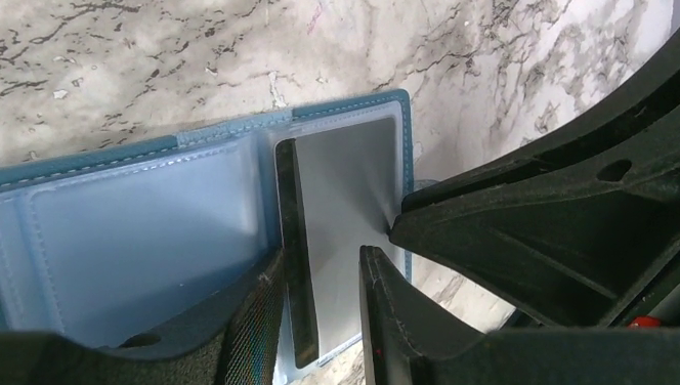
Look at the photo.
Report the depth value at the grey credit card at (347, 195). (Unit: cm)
16.5cm.
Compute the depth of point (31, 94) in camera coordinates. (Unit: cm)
9.8cm.
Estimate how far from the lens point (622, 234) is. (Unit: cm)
14.2cm.
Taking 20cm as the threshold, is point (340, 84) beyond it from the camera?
No.
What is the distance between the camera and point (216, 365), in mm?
66mm.
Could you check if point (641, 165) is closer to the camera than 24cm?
Yes.
